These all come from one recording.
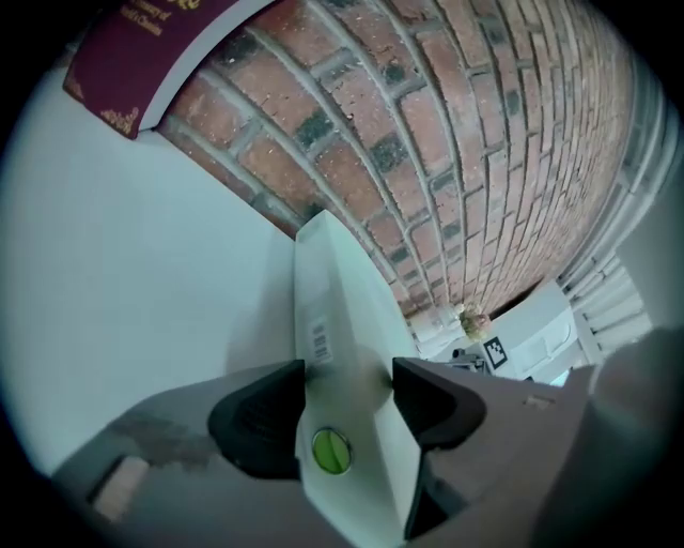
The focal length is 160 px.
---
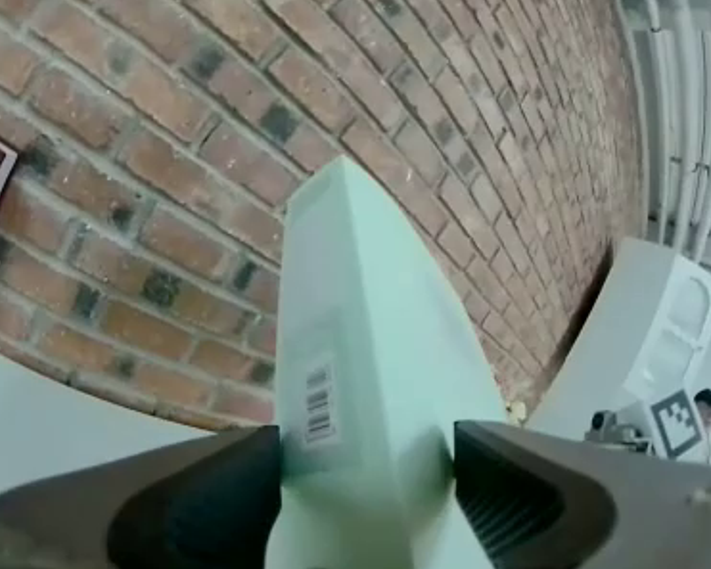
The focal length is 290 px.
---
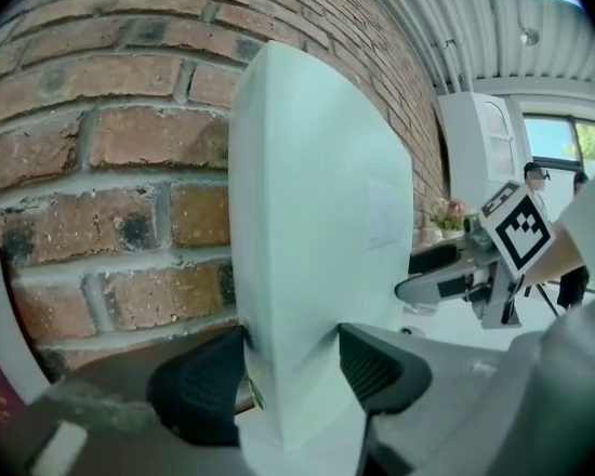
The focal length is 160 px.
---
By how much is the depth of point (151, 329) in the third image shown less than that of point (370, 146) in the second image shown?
27.8 cm.
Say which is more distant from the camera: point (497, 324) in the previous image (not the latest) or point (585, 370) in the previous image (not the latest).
Point (585, 370) in the previous image (not the latest).
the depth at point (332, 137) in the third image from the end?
13.9 cm.
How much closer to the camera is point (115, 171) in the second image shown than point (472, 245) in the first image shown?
8.9 cm.
